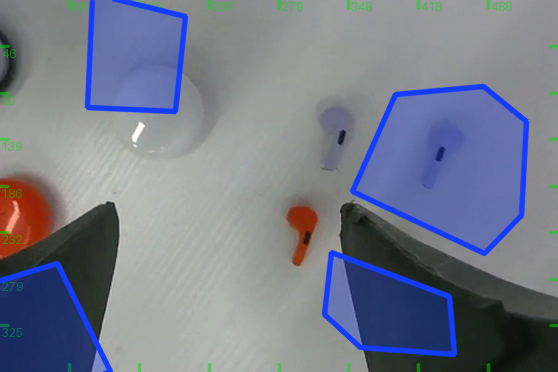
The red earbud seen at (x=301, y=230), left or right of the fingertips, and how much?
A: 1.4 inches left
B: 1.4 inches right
B: 1.4 inches right
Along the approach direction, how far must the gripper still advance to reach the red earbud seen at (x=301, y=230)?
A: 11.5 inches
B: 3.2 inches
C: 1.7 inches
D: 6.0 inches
C: 1.7 inches
